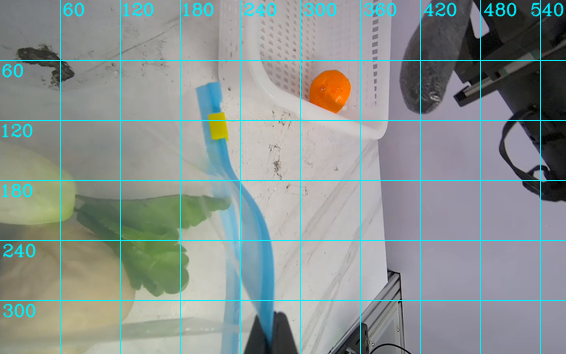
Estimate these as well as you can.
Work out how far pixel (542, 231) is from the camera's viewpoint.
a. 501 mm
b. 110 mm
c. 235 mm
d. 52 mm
a
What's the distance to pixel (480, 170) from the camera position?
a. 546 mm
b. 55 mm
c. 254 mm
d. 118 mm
a
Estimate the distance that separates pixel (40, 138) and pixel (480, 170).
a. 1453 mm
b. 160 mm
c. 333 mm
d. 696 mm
d
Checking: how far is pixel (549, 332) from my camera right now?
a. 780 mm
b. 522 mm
b
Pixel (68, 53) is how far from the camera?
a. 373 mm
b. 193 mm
b
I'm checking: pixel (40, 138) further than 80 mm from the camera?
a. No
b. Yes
b
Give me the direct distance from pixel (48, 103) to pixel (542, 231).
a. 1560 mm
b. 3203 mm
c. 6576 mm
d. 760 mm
d
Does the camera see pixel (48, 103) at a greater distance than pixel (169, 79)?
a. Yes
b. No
b
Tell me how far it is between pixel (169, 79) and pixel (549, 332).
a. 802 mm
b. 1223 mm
a
